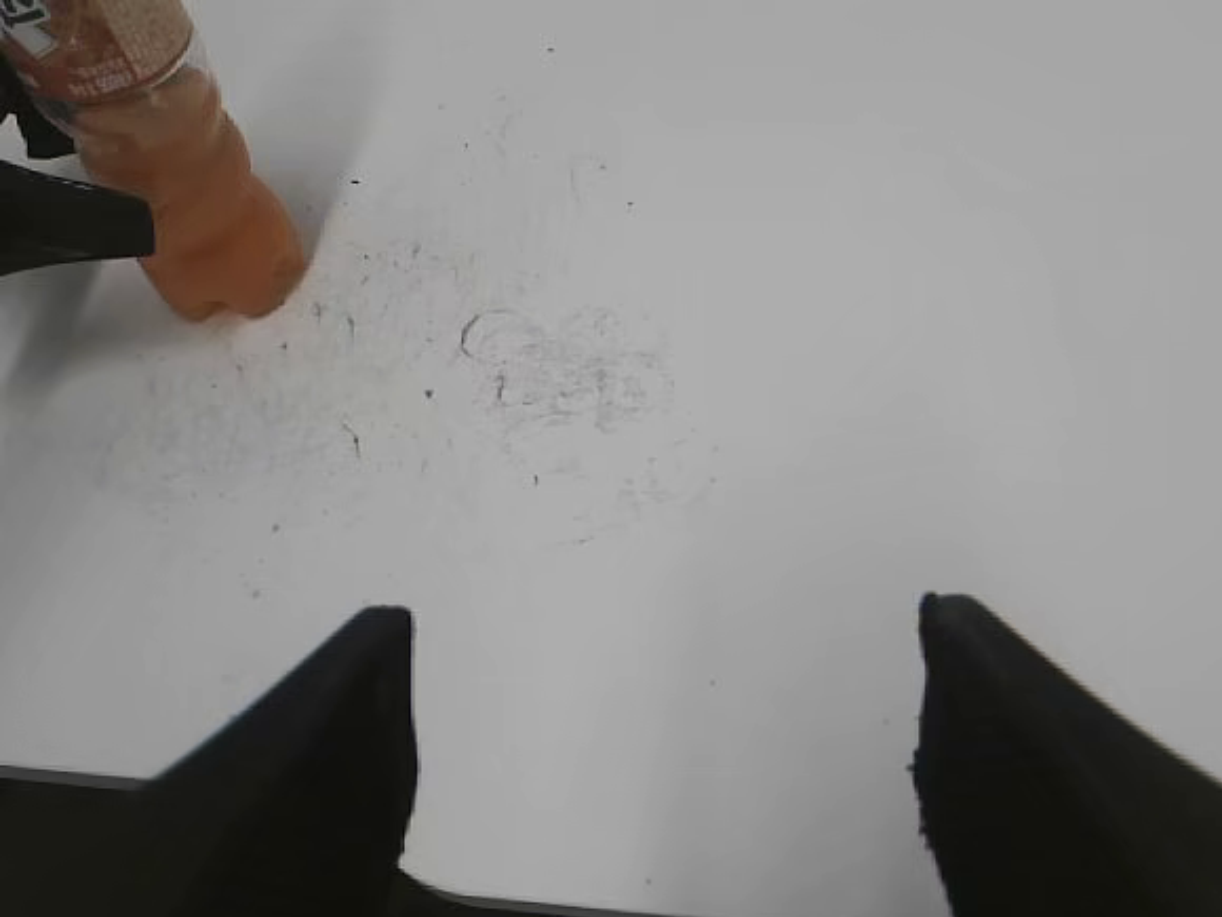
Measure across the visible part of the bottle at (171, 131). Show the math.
Physical size ~ 5.1 cm
Edges: (98, 180), (219, 100)
Size in pixels = sqrt((219 - 98)**2 + (180 - 100)**2) = 145 px
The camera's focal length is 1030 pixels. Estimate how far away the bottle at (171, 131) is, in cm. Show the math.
Distance = focal length * physical size / size in pixels = 1030 * 5.1 / 145 = 36.2 cm
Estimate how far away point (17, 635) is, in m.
0.364
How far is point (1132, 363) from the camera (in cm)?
40.9
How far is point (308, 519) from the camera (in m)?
0.386
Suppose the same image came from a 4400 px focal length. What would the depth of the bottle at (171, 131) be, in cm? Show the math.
Distance = focal length * physical size / size in pixels = 4400 * 5.1 / 145 = 154.8 cm
